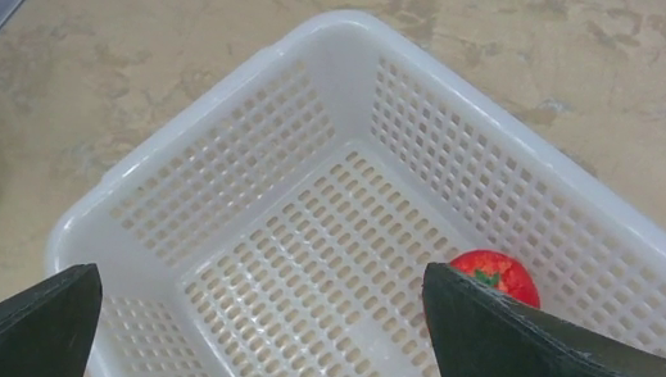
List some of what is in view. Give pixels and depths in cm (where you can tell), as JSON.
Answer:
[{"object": "white basket", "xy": [136, 189], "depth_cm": 34.9}, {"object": "small all-red fruit", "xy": [498, 275]}]

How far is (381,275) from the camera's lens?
15.50 inches

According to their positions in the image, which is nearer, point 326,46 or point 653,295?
point 653,295

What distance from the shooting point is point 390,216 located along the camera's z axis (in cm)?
40.9

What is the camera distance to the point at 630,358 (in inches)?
3.46

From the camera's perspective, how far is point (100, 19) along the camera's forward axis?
55.9 centimetres

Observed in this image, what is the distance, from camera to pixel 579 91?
1.416ft

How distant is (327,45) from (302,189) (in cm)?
11.4

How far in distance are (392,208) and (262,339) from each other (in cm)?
13.1

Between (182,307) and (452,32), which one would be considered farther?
(452,32)

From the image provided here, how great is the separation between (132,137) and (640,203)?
398 millimetres

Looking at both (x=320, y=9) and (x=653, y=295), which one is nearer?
(x=653, y=295)

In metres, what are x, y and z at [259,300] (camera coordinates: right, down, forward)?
(-0.053, 0.080, 0.398)

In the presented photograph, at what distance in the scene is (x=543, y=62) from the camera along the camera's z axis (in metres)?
0.447

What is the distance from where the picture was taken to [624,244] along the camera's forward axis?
0.932ft

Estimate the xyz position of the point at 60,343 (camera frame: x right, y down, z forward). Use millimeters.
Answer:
(-58, 33, 113)

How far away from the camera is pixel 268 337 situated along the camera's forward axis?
386 millimetres

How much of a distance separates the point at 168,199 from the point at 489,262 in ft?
0.675
